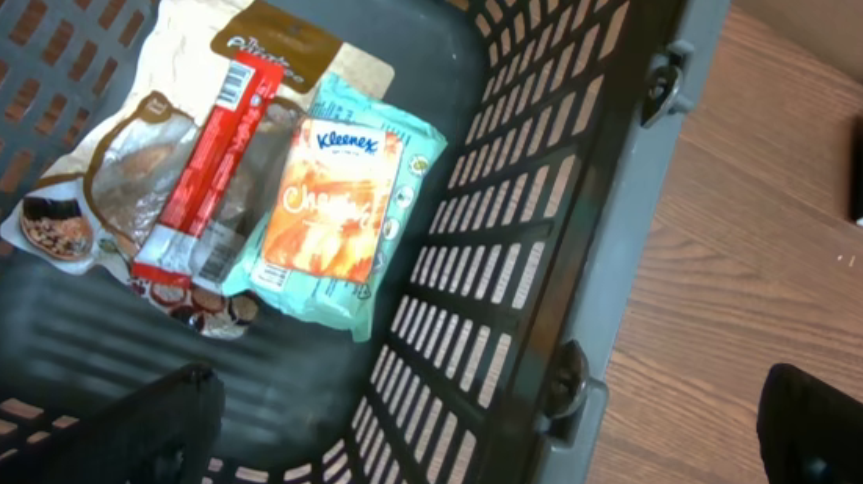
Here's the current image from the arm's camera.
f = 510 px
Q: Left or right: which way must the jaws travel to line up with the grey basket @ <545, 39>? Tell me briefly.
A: Right for the grey basket @ <545, 39>.
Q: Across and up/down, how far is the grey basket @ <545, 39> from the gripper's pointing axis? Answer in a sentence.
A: In the end effector's frame, pointing the fingers straight at the grey basket @ <545, 39> calls for a shift of 3.8 cm right and 3.0 cm up.
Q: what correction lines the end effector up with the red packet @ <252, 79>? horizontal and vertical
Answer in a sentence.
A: The offset is 15.2 cm left and 0.3 cm up.
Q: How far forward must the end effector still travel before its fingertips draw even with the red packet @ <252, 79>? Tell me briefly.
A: Close to 26.9 cm.
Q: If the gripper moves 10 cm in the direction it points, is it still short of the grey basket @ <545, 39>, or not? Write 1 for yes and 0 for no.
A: 1
